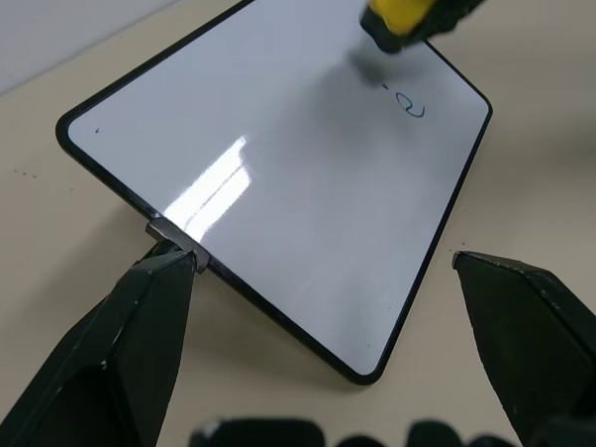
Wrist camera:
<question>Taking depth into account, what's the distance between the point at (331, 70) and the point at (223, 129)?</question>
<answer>101 mm</answer>
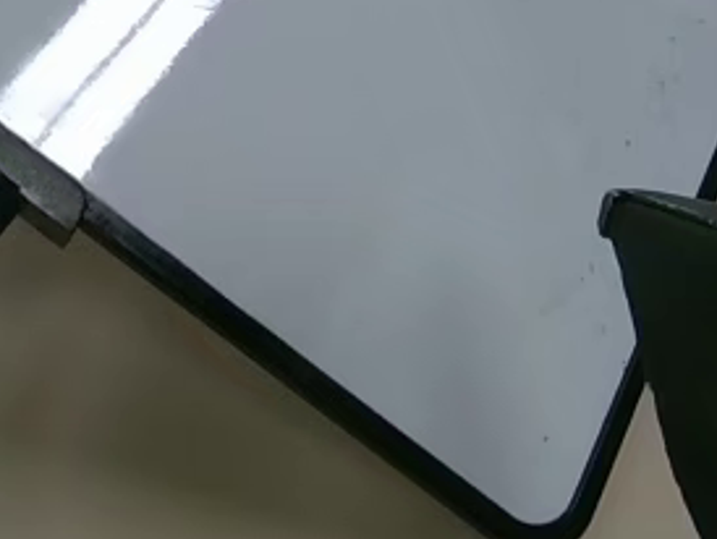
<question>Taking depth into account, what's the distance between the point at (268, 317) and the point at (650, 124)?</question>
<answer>100 mm</answer>
